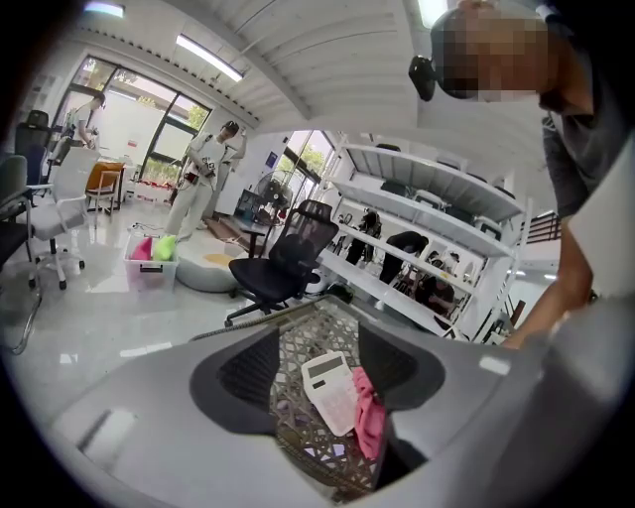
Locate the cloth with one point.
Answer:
(369, 416)

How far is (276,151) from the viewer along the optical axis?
4.012 m

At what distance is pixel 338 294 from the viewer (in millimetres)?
1560

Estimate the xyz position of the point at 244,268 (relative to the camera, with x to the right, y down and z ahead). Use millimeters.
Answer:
(-543, 119, 1023)

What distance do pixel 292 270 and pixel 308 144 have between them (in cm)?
580.1

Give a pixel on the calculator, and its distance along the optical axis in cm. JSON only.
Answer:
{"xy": [332, 388], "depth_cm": 23.2}

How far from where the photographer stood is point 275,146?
3.894 meters

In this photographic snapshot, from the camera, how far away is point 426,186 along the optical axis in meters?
1.390

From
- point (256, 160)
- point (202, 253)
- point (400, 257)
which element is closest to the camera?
point (400, 257)

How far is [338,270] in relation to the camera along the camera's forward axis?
142.0 centimetres

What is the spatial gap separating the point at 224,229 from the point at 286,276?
2.296 m

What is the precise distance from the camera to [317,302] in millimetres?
603

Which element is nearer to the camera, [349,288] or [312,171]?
[349,288]

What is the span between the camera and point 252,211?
4.136 meters

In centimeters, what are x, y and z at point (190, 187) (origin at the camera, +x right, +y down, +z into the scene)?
(-134.9, -68.7, 122.1)

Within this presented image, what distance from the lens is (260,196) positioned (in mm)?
4182

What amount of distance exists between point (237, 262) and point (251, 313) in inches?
18.66

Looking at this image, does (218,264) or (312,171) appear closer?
(218,264)

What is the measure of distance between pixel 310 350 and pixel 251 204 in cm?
447.0
